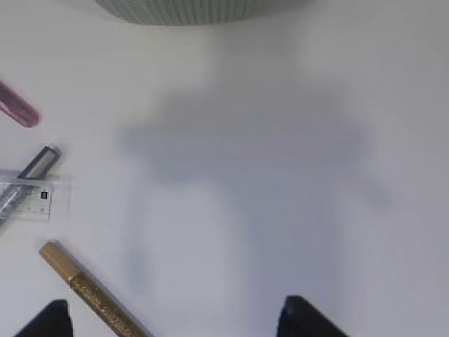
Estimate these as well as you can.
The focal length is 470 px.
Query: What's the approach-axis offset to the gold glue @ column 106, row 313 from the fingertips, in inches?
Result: Close to 6.8 inches.
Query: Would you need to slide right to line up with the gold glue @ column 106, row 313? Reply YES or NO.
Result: NO.
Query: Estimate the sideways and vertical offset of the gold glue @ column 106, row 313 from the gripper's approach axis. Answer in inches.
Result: It's 1.7 inches left and 5.0 inches down.
